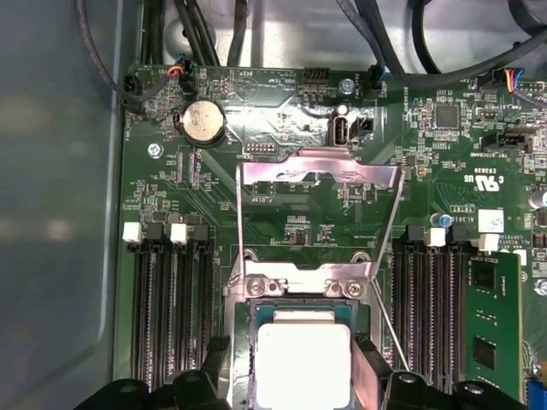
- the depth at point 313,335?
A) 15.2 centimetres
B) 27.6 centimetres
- A)
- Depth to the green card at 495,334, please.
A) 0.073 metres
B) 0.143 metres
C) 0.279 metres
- B)
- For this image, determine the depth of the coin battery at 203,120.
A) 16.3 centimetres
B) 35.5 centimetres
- A)
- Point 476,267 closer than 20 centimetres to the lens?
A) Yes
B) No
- A)
